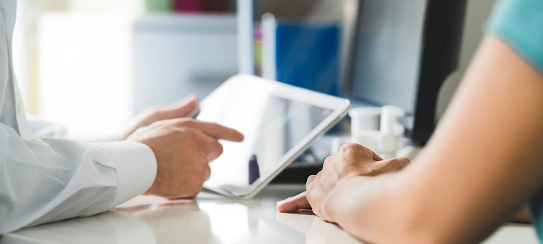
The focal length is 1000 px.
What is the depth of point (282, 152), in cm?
137.7
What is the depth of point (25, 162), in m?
1.186
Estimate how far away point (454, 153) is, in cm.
90.6
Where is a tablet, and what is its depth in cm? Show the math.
Pixel: (264, 129)
Edges: (204, 183), (323, 94)
Apparent size = sqrt((323 - 204)**2 + (183 - 94)**2) = 149 px
Actual size ~ 21.2 cm
Depth = focal length * actual size / apparent size = 1000 * 21.2 / 149 = 142.3 cm
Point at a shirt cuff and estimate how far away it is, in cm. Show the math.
Pixel: (130, 167)
Edges: (122, 141), (138, 194)
Apparent size = sqrt((138 - 122)**2 + (194 - 141)**2) = 55 px
Actual size ~ 7.2 cm
Depth = focal length * actual size / apparent size = 1000 * 7.2 / 55 = 130.9 cm
